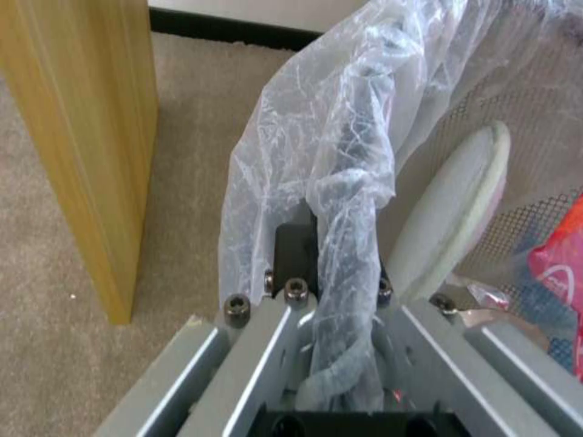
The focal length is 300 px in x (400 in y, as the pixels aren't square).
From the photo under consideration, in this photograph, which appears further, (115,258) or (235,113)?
(235,113)

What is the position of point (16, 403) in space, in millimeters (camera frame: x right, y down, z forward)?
(-355, 179, 380)

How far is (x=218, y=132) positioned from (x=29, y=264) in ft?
1.319

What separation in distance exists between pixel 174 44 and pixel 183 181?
1.387 ft

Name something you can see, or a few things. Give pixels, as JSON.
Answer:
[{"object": "bag", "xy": [339, 182]}]

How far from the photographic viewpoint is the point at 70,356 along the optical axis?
41.5cm

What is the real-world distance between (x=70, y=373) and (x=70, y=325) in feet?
0.191

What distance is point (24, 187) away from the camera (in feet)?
1.745

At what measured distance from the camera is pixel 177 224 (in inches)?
21.97

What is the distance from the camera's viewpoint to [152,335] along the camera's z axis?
1.478 feet

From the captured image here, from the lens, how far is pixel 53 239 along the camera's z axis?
0.500m

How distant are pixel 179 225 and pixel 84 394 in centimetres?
24.6

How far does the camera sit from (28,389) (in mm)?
388

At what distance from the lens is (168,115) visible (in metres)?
0.714

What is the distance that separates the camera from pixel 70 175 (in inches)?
10.77

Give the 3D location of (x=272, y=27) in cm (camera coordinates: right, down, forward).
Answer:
(-5.1, -41.6, 84.3)

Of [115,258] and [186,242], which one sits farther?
[186,242]

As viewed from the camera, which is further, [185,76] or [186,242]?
[185,76]
